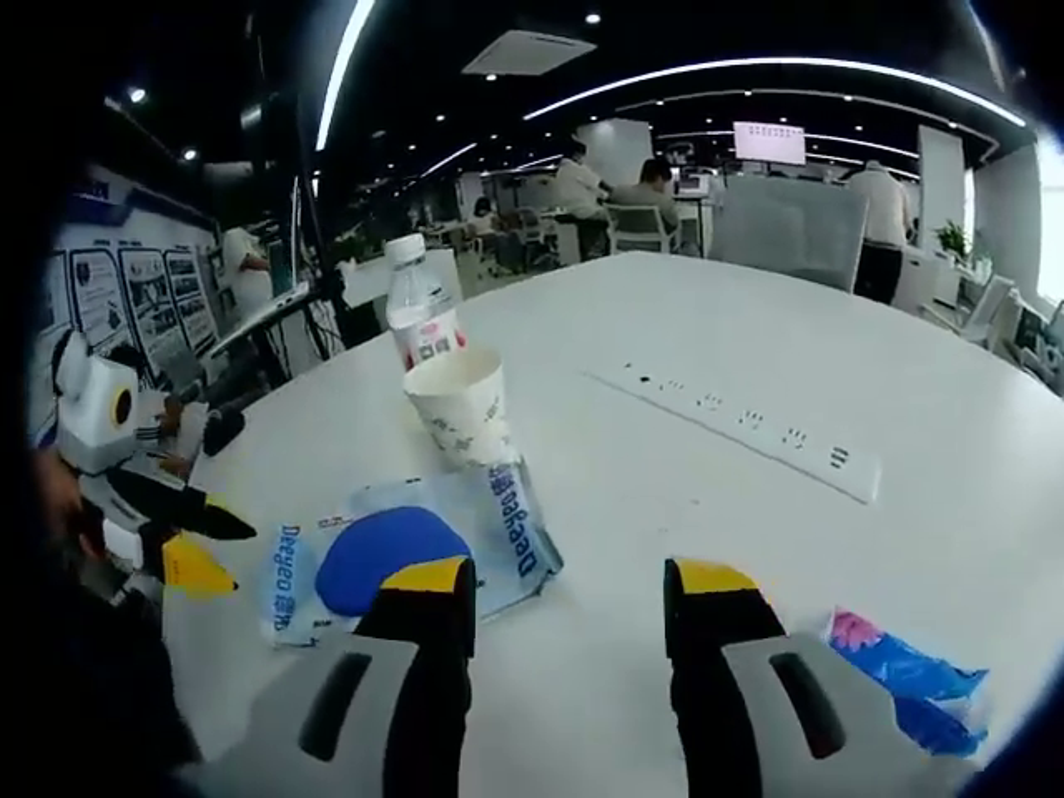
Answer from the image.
From the image, the width of the paper cup is estimated at 6.0 centimetres.
The distance from the camera to the white power strip is 22.7 centimetres.
The paper cup has a depth from the camera of 22.4 centimetres.
